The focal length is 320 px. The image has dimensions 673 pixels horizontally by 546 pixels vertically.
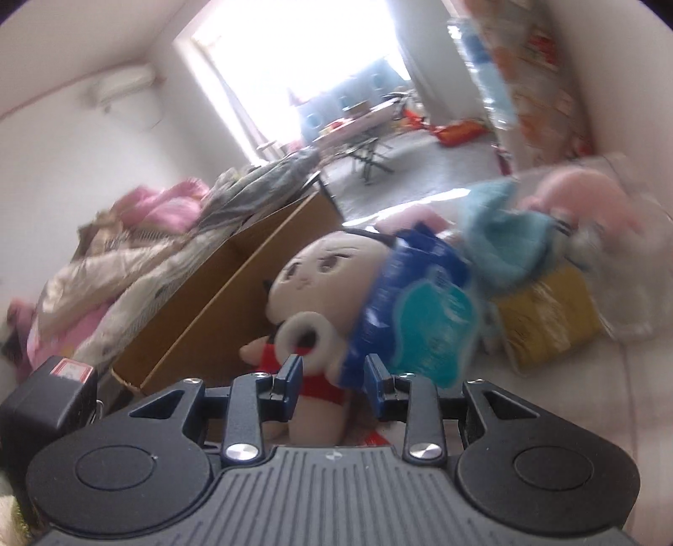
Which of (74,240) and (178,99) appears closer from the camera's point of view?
(74,240)

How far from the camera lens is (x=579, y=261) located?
0.181 meters

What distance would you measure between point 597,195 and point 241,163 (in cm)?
326.2

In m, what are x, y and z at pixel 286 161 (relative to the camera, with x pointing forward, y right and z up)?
(1.317, -0.220, 0.555)

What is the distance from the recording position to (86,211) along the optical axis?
1.979m

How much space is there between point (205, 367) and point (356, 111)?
253.4cm

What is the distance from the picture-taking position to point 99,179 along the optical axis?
2085mm

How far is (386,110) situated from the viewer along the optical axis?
219.4 centimetres

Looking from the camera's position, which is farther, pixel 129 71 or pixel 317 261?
pixel 129 71

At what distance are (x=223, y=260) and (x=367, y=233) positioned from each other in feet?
1.272

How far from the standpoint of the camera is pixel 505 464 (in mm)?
51

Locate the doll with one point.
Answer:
[320,272]

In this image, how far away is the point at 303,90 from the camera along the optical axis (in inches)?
130.56

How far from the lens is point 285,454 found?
60 mm

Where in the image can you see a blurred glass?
[631,252]

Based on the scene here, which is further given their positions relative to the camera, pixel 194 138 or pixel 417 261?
pixel 194 138

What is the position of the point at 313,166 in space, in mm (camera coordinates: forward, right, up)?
(1362, -104, 544)

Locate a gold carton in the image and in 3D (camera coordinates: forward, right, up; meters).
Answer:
(546, 319), at (0.173, 0.140, -0.023)

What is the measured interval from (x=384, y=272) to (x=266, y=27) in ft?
13.590

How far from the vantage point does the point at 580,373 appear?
15.7 cm
